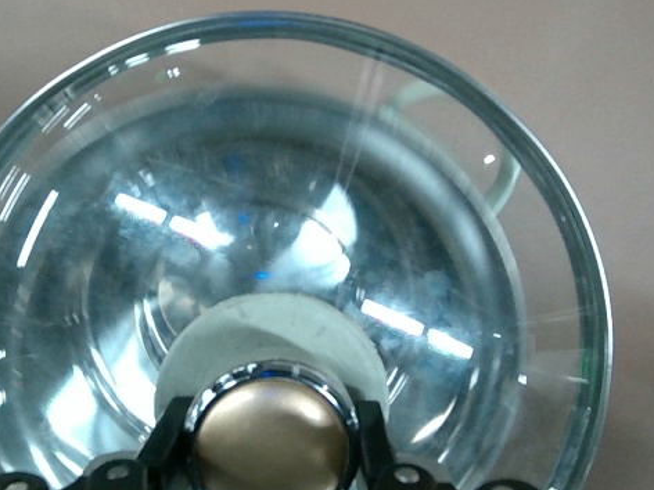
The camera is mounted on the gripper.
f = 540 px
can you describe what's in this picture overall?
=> a clear glass lid with a gold-coloured knob fills most of the view, with black gripper parts on either side of the knob. through the glass you can see a shiny round metal container with a pale loop handle. it's all against a plain brownish surface.
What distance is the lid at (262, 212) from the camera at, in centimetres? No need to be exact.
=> Close to 22 cm.
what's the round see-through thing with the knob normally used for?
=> it's normally used to cover a pot or pan while cooking.
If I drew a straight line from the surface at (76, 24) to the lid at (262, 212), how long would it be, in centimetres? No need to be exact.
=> They're about 19 cm apart.
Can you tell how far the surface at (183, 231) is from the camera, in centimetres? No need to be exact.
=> Looks like 22 cm.
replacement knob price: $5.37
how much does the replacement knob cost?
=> $5.37
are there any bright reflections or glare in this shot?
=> yes, lots of bright white glare
